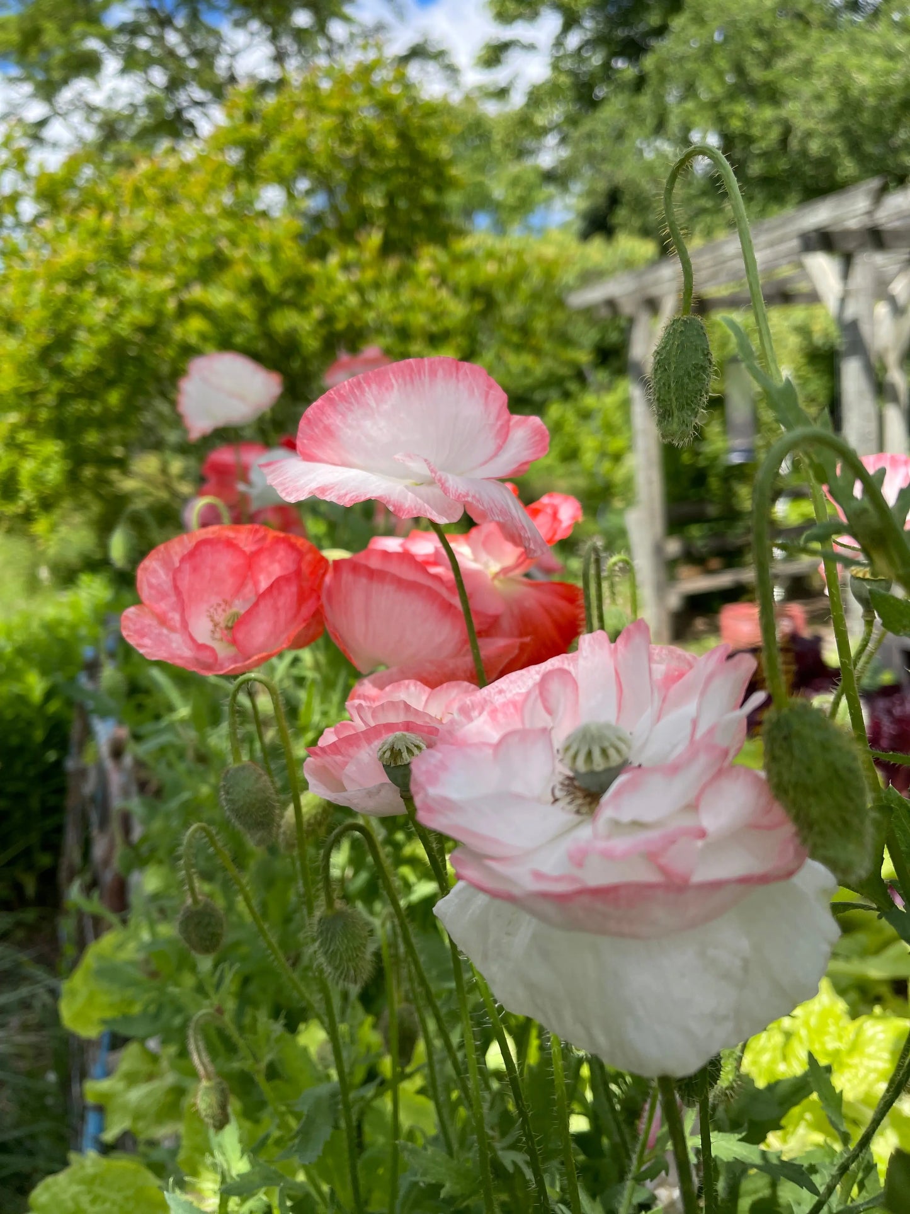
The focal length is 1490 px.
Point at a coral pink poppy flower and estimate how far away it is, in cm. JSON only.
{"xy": [626, 853], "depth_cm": 21.5}
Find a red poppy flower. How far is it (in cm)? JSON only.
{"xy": [227, 598], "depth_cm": 40.8}
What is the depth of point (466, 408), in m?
0.328
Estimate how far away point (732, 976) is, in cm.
22.2
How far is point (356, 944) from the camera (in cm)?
35.7
